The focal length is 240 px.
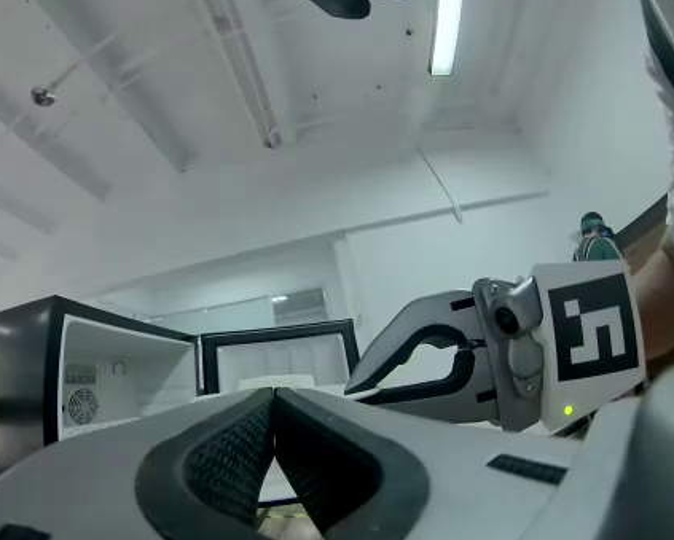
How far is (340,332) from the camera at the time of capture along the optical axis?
0.855m

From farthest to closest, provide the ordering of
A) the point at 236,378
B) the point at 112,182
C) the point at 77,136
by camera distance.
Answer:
the point at 112,182, the point at 77,136, the point at 236,378

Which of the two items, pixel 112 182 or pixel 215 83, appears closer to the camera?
pixel 215 83

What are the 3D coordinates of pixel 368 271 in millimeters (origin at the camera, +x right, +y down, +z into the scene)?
(355, 17, 2738)

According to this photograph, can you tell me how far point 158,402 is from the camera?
1.836 ft

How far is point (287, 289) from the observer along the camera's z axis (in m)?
3.887

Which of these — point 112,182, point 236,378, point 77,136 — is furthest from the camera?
point 112,182

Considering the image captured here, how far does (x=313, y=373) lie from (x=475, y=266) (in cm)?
264.2

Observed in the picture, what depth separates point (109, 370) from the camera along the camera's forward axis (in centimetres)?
45.2

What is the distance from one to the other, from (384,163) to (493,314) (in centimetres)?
339.3

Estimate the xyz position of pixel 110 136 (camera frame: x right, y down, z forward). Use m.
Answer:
(-3.108, -2.036, 2.217)

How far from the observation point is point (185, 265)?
275.4 centimetres

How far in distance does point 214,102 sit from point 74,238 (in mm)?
3805

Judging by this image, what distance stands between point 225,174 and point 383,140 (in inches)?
93.06

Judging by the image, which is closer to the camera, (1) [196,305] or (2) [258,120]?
(2) [258,120]

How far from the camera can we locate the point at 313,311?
4087 millimetres

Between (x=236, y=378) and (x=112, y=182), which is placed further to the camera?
(x=112, y=182)

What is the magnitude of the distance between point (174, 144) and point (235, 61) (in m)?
1.659

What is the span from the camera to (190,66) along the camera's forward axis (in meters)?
1.945

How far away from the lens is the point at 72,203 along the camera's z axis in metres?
2.745

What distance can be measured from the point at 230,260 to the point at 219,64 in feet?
8.056

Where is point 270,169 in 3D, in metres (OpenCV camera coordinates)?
(-0.897, -1.443, 3.180)

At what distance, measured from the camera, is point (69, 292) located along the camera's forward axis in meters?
2.538
